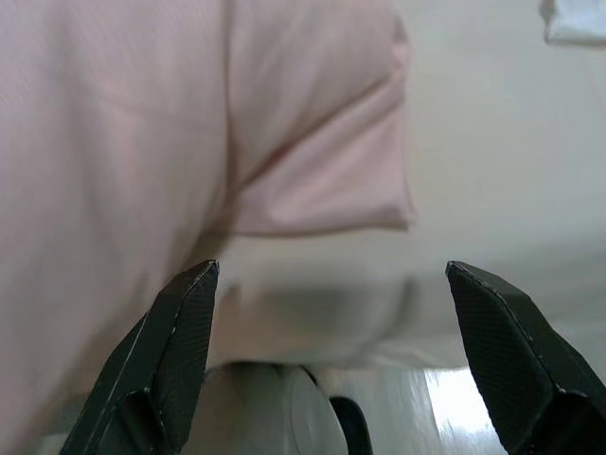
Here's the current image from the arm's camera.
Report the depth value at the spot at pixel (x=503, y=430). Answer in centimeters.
8.2
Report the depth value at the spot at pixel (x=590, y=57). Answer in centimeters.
16.6
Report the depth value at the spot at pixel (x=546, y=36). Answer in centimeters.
17.3
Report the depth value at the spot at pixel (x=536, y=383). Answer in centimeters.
7.2
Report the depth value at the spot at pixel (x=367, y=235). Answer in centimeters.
18.4
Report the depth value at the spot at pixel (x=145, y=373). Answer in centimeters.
6.9
